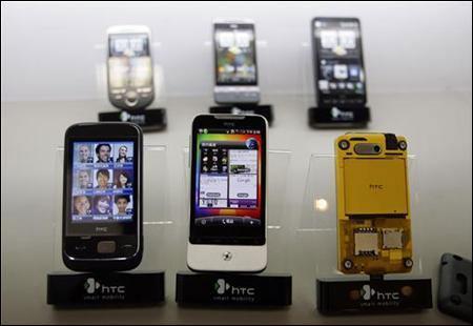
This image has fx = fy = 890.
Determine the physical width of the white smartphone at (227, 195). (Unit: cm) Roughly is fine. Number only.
5

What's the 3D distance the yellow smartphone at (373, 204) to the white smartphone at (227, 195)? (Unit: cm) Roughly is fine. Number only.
11

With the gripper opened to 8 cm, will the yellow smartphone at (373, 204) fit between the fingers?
yes

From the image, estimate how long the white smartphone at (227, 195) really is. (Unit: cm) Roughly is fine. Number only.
11

